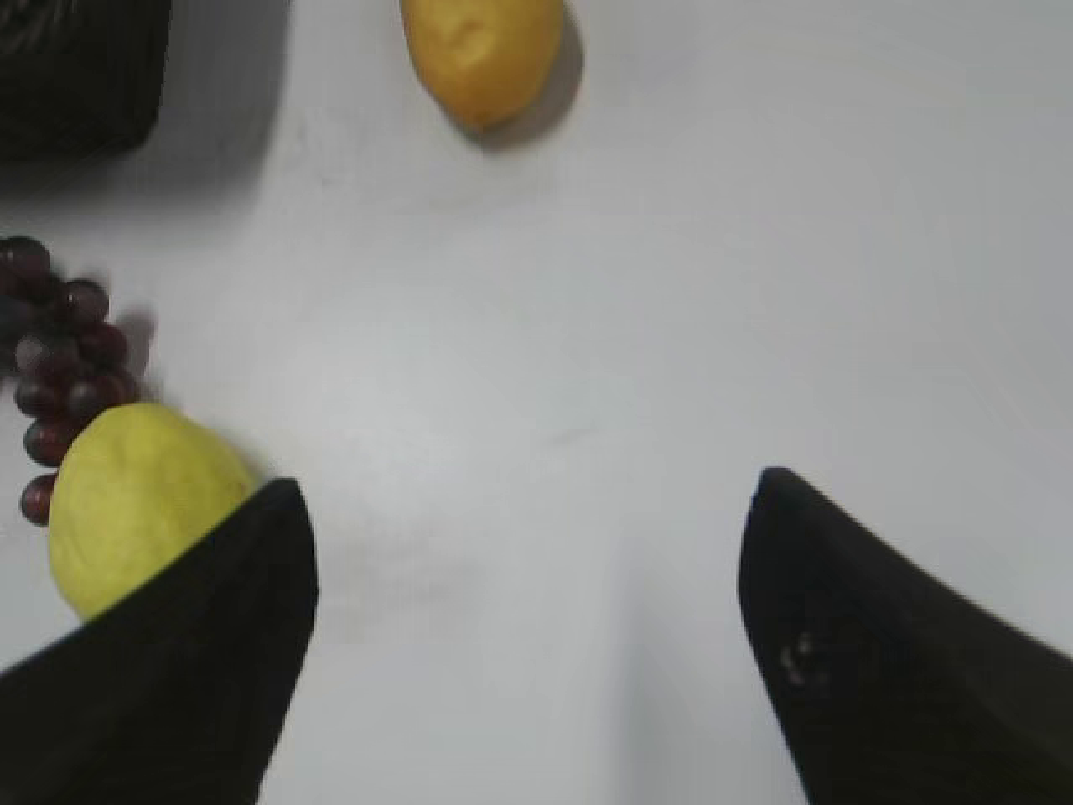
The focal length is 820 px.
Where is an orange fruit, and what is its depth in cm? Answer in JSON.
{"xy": [482, 56], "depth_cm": 30.4}
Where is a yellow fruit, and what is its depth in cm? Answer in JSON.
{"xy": [136, 505], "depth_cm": 25.1}
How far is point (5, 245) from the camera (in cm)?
30.9
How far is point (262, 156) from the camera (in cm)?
34.1
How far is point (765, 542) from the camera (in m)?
0.110
